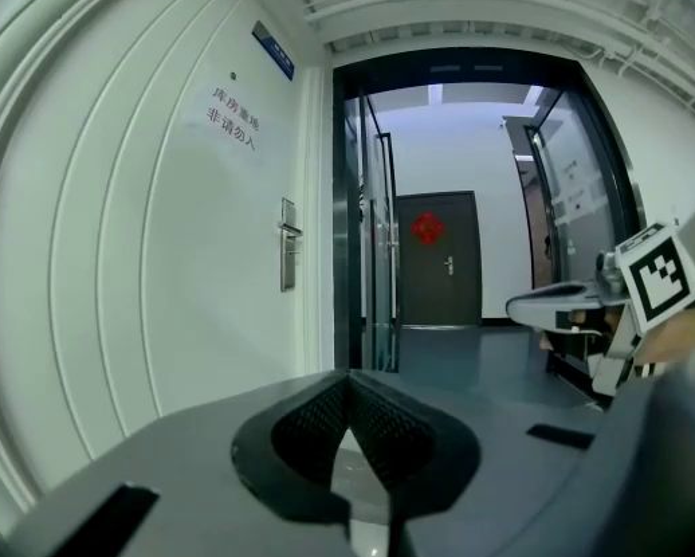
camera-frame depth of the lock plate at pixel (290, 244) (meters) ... 0.699
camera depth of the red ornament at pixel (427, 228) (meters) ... 3.214
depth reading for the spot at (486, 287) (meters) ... 2.976
